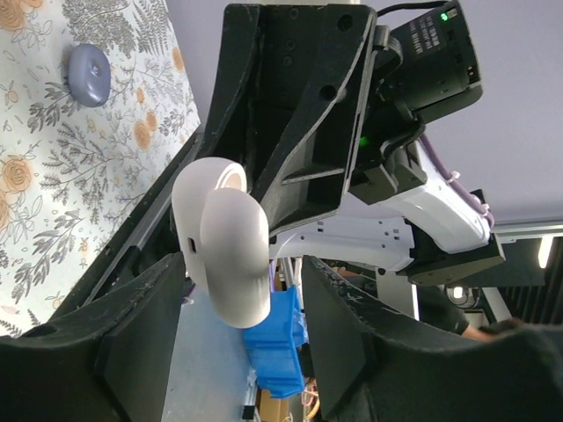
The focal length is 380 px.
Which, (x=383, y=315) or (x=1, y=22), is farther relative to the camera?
(x=1, y=22)

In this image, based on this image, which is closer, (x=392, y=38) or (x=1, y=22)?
(x=392, y=38)

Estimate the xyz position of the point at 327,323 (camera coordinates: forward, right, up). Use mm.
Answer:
(94, 11, -28)

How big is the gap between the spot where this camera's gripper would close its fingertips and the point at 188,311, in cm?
46.7

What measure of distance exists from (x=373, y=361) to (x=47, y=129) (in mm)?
358

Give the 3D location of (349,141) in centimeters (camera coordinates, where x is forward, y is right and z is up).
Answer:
(19.7, 3.4, 3.5)

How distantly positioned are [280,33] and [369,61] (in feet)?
0.156

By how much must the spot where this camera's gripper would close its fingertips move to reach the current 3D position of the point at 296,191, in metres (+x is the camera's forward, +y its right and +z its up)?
(0.045, 0.024, 0.030)

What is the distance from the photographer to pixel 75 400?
0.177ft

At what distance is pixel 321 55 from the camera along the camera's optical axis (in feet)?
0.579

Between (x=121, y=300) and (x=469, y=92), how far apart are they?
0.262 m

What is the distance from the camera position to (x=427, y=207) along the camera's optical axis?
39.1 cm

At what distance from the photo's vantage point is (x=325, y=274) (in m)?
0.119

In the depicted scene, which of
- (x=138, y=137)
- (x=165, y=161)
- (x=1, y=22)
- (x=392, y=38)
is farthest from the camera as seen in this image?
(x=165, y=161)

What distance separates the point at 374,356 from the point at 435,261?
0.465m

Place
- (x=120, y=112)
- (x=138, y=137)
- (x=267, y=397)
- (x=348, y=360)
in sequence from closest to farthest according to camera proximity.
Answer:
(x=348, y=360)
(x=120, y=112)
(x=138, y=137)
(x=267, y=397)

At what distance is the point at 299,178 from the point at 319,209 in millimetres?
29

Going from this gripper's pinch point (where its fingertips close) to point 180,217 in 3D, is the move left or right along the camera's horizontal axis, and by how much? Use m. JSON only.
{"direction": "left", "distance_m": 0.022}

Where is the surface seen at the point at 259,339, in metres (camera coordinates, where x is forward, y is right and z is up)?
(0.826, -0.049, -0.283)

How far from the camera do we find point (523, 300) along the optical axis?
4.422 m

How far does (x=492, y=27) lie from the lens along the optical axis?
2.031ft

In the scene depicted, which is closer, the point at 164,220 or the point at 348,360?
the point at 348,360

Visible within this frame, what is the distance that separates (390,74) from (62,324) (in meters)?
0.241

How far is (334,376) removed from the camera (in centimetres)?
8.7

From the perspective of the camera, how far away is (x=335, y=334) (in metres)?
0.086

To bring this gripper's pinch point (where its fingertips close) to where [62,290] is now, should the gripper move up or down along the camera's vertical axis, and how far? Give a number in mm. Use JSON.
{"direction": "down", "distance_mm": 51}

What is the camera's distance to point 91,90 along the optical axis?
0.357 metres
